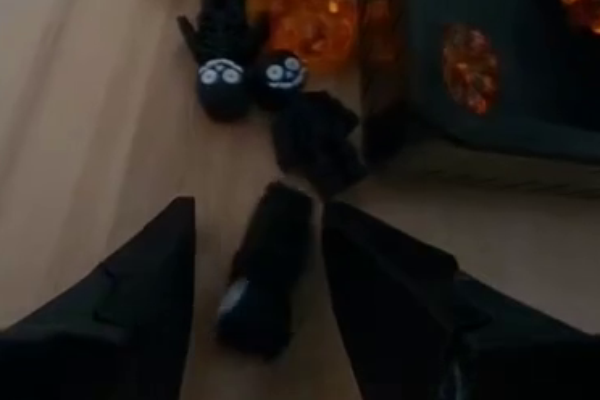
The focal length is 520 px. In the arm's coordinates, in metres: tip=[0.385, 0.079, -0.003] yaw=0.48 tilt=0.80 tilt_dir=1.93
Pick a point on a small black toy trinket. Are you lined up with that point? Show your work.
Small black toy trinket: pixel (265, 265)
Where the gripper would land if it went straight down: (273, 228)
Gap right in the image ≈ -0.002 m
Gap up in the image ≈ -0.009 m
Image right, in the arm's axes = (cos(yaw), sin(yaw)) = (cos(0.48), sin(0.48)) = (0.887, 0.462)
Image up, in the arm's axes = (-sin(yaw), cos(yaw)) = (-0.462, 0.887)
Move = gap right × image right + gap up × image up = -0.002 × (0.887, 0.462) + (-0.009) × (-0.462, 0.887) = (0.002, -0.009) m
Target = tip + move = (0.385, 0.079) + (0.002, -0.009) = (0.387, 0.070) m
Length of the move = √(0.002² + (-0.009)²) = 0.009 m
Lined up (within 0.02 m)? 0.009 < 0.02, so yes
